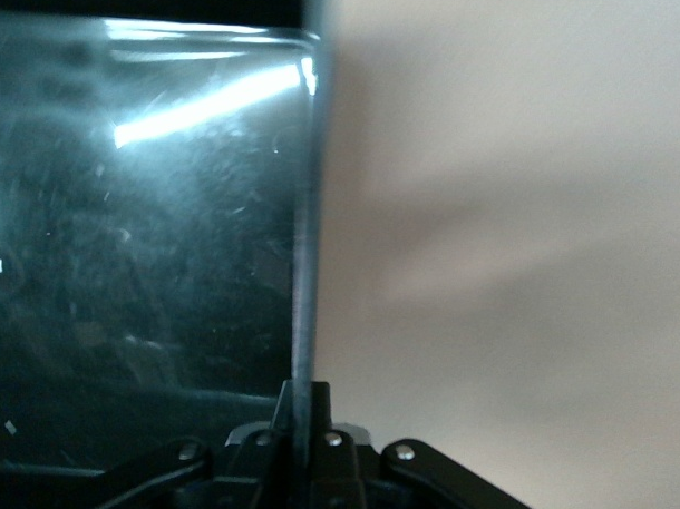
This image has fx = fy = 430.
the surface at <182, 9> vs the surface at <271, 340>, which is further away -> the surface at <271, 340>
depth from camera for the surface at <370, 38> -> 18.1 cm
camera to the surface at <646, 166> distance pls -> 18.7 cm
Give the depth of the surface at <550, 99> relative to the camera. -> 18.3 cm
How far are the surface at <271, 340> and the surface at <182, 9> from each other? -> 14.8 cm
Compute the norm of the vector from the surface at <646, 166> to the surface at <550, 99>. -> 5.2 cm
Estimate the real-world distance between the surface at <517, 397> and the surface at <370, 38>. -> 18.0 cm
The surface at <517, 397>: more than 10 cm from the lens or not? Return a boolean. -> true
